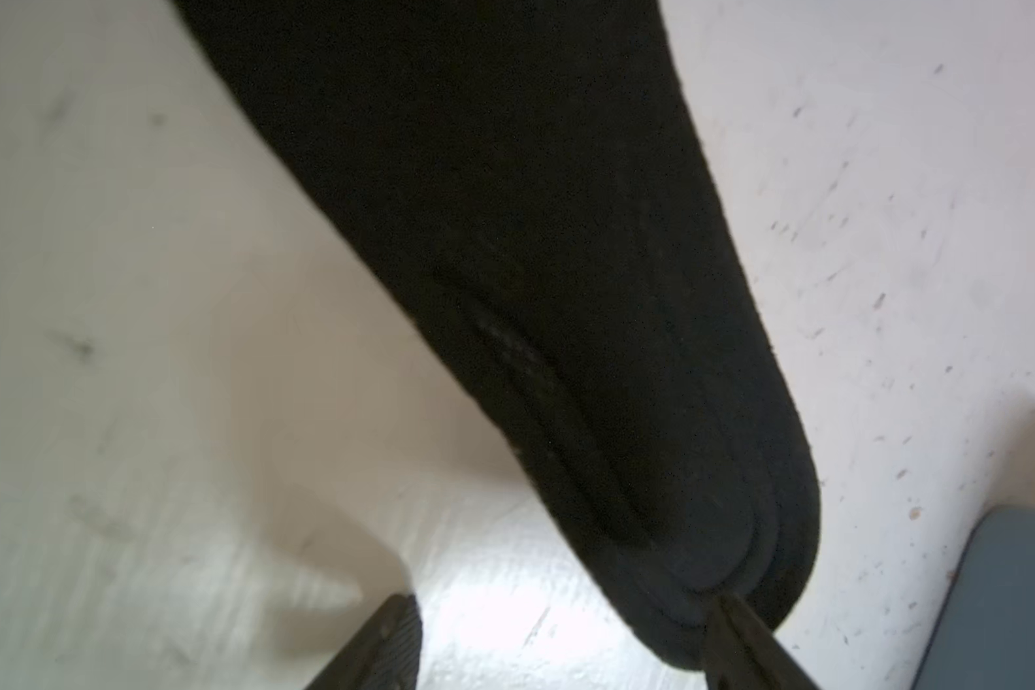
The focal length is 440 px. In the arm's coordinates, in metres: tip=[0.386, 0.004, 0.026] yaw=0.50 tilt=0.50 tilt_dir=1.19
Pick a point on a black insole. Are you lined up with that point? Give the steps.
Black insole: pixel (472, 117)
Where the gripper would land: (540, 576)
Error right in the picture ≈ -0.015 m
Error up in the picture ≈ 0.096 m
Picture right, in the arm's axes = (cos(yaw), sin(yaw)) = (cos(0.50), sin(0.50)) = (0.878, 0.479)
Picture up, in the arm's axes = (-sin(yaw), cos(yaw)) = (-0.479, 0.878)
Move = error right × picture right + error up × picture up = -0.015 × (0.878, 0.479) + 0.096 × (-0.479, 0.878) = (-0.059, 0.077) m
New position = tip + move = (0.386, 0.004) + (-0.059, 0.077) = (0.327, 0.081) m
Length of the move = √((-0.059)² + 0.077²) = 0.097 m
Lined up (within 0.02 m)? 0.097 ≥ 0.02, so no
